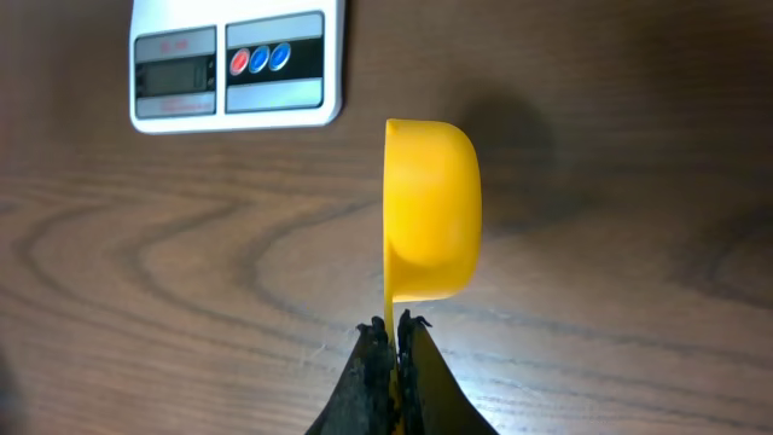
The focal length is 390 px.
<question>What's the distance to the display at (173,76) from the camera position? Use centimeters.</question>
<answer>The camera is 25.1 centimeters from the display at (173,76).</answer>
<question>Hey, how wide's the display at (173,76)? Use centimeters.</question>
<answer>Maybe 2.2 centimeters.</answer>
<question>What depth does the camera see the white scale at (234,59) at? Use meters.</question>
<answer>The camera is 0.236 meters from the white scale at (234,59).</answer>
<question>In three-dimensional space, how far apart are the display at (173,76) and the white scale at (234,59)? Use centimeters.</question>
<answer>Around 4.8 centimeters.</answer>
